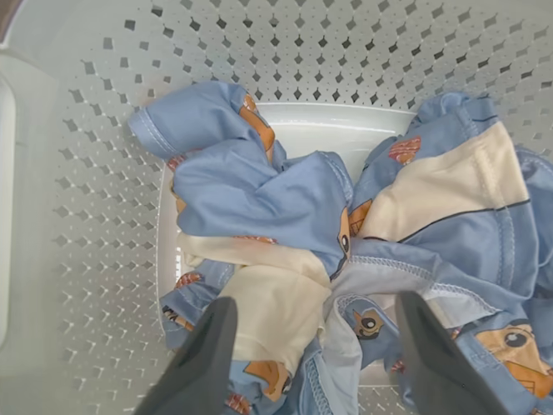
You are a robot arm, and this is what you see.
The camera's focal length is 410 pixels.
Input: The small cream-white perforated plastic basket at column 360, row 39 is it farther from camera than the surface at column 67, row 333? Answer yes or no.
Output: yes
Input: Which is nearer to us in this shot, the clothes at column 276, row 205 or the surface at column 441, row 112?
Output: Going with the clothes at column 276, row 205.
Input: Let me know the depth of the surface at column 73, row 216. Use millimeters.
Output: It's roughly 184 mm from the lens.
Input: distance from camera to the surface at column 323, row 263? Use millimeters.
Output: 192 mm.
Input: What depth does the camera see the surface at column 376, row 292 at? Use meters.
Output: Approximately 0.214 m.
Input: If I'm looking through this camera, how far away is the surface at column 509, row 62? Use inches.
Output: It's about 8.0 in away.
